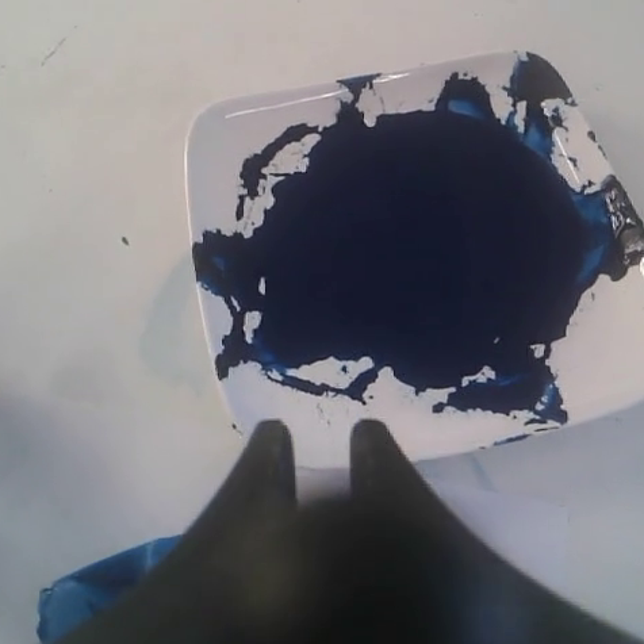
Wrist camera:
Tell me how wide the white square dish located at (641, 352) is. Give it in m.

about 0.241 m

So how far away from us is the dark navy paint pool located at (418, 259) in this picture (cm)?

about 37.3 cm

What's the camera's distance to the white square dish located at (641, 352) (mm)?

about 327 mm

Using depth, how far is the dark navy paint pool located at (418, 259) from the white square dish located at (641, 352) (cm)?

about 12.1 cm

